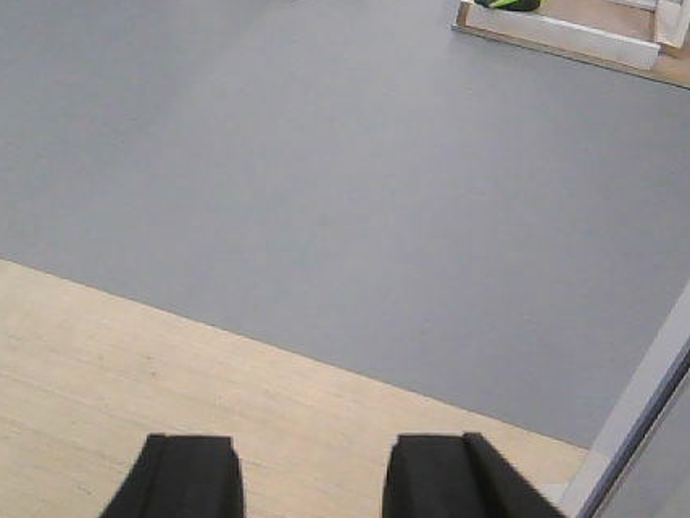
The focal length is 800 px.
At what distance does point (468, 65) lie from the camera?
2402 mm

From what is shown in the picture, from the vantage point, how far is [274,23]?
2.41m

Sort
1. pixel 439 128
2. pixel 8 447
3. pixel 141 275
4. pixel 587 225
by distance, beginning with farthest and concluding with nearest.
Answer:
pixel 439 128 → pixel 587 225 → pixel 141 275 → pixel 8 447

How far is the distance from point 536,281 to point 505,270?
0.07 metres

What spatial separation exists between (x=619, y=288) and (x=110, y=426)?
109.8 centimetres

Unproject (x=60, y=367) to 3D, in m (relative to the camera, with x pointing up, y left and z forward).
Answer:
(-0.183, 0.482, 1.338)

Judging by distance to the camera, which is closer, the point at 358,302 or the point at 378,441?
the point at 378,441

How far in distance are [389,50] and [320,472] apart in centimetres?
148.8

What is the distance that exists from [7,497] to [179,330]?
1.367 ft

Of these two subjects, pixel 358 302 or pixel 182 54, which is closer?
pixel 358 302

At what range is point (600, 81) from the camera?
2.45 m

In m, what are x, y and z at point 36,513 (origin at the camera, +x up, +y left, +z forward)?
(-0.365, 0.442, 1.129)

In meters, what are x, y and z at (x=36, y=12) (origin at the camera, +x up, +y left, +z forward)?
(0.690, 0.863, 2.238)

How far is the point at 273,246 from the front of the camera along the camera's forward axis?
1.66m

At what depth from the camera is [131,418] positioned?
4.210 ft

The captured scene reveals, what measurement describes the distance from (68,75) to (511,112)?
118.0cm

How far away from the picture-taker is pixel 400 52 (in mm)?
2397

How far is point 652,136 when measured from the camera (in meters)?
2.25

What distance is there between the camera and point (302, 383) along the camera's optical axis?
1.40 m

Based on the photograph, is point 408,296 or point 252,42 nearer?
point 408,296

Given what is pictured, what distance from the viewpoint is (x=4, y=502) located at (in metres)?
1.13

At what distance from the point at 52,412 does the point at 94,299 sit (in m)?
0.26

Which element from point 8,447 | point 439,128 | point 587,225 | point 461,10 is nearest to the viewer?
point 8,447
